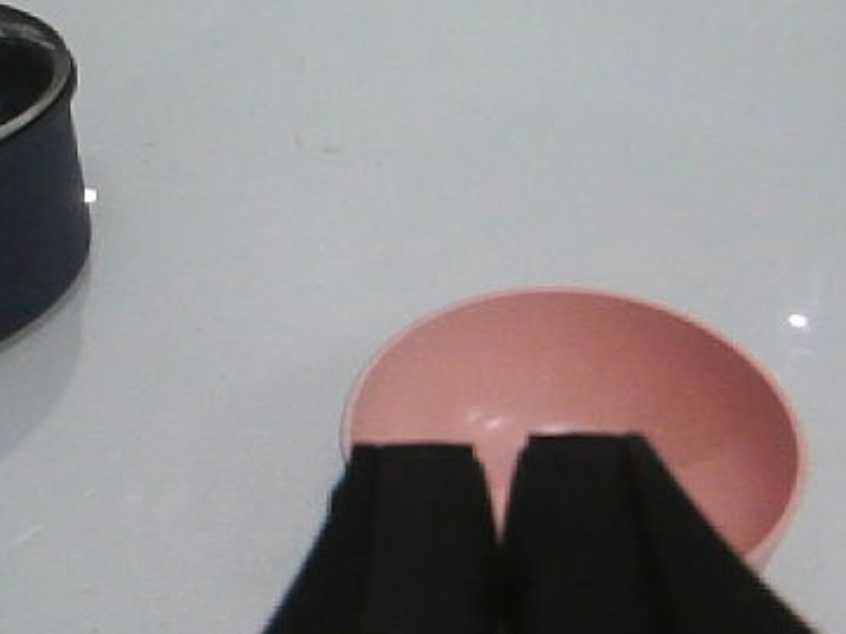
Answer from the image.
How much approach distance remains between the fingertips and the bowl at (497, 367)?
255 mm
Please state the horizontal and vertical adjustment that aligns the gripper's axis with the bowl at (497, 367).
right: 4 mm, down: 119 mm
